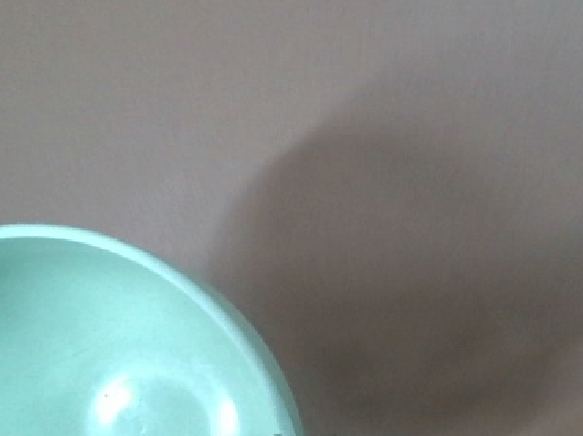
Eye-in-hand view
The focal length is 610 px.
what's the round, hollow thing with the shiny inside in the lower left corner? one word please bowl
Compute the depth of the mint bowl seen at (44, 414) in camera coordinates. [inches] The distance from the camera to the mint bowl seen at (44, 414) is 7.2 inches.
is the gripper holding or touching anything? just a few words nothing that can be seen
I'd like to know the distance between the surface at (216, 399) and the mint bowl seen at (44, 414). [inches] The segment joining the surface at (216, 399) and the mint bowl seen at (44, 414) has a length of 2.0 inches.
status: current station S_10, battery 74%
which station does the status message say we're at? the current station is S_10.
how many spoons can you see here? there are no spoons in view.
